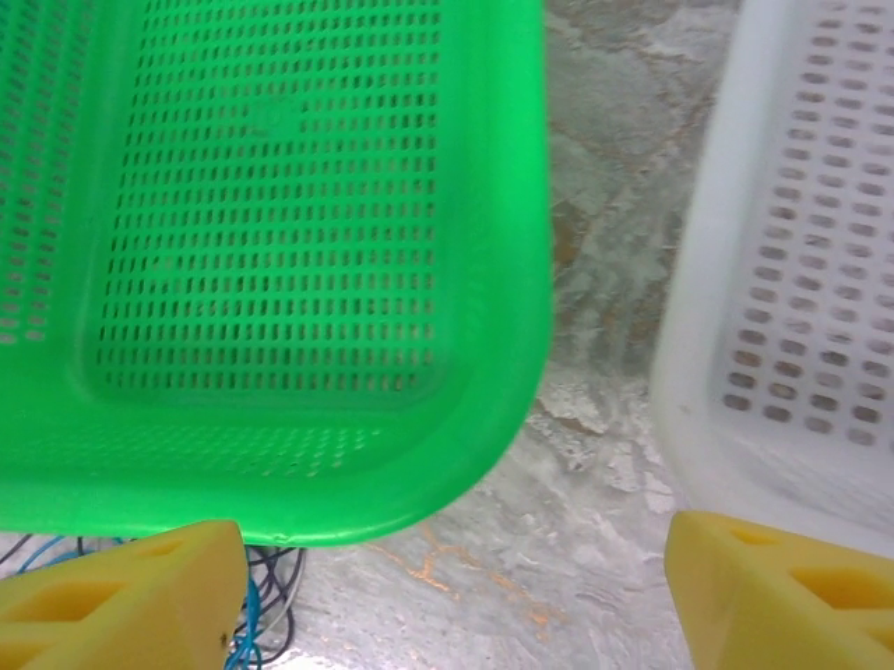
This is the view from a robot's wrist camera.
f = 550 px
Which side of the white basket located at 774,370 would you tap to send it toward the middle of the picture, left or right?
Right.
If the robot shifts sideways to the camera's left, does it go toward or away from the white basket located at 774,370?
Away from.
